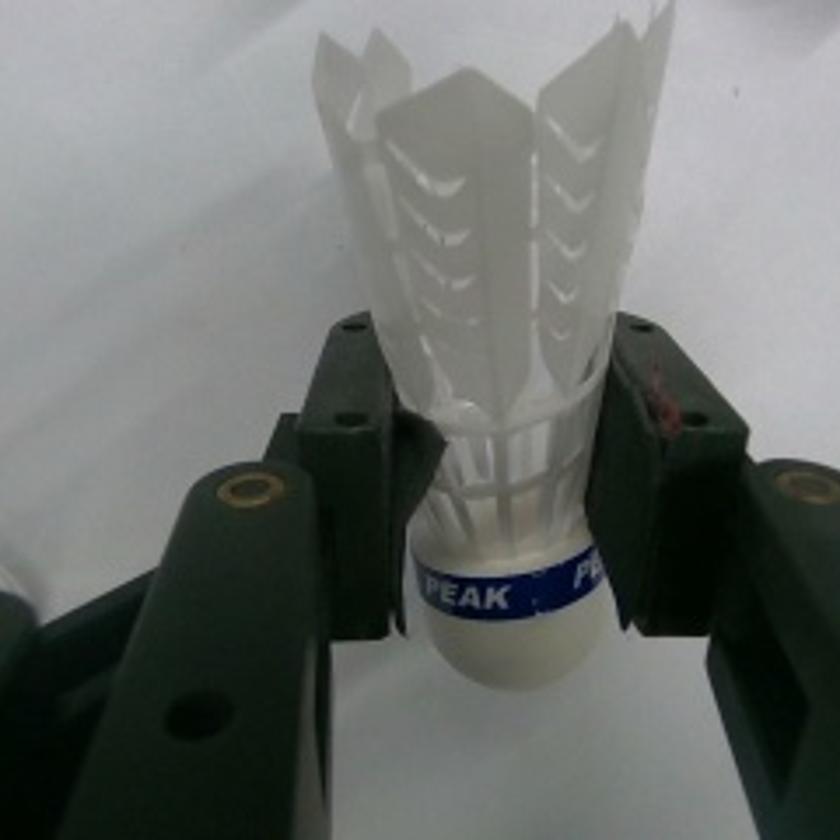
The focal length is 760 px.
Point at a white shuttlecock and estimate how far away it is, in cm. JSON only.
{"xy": [491, 183], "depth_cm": 7.3}
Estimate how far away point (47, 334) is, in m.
0.124
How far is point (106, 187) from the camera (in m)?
0.127
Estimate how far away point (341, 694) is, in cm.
12.6
